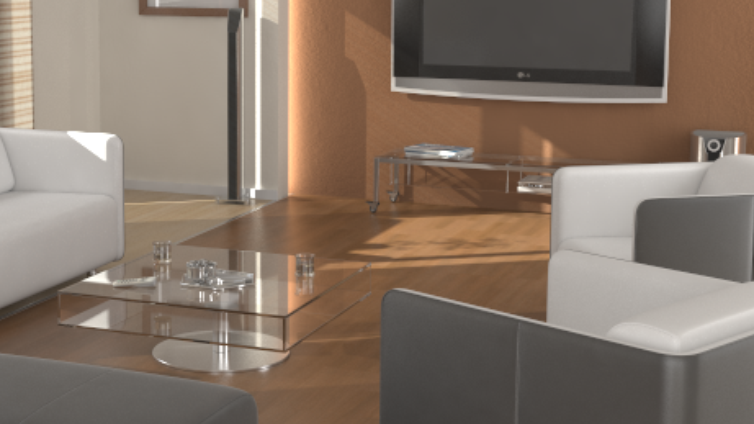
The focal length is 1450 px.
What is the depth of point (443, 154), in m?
8.386
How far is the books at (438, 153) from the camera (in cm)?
839.2
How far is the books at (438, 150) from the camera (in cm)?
839.1
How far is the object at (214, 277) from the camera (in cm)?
544.4
